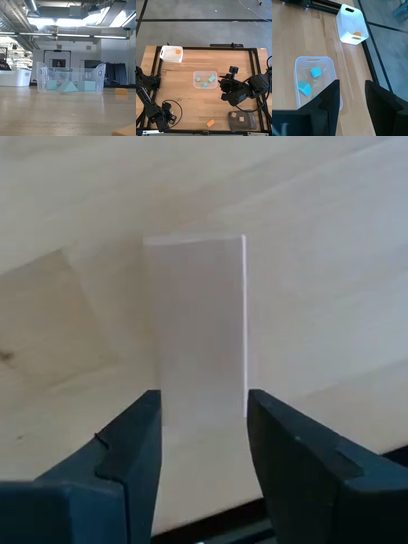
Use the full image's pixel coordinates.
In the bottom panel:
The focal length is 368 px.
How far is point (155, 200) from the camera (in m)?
0.130
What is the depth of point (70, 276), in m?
0.138
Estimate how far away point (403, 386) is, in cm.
17.0
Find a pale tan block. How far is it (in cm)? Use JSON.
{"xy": [197, 322], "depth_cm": 14.7}
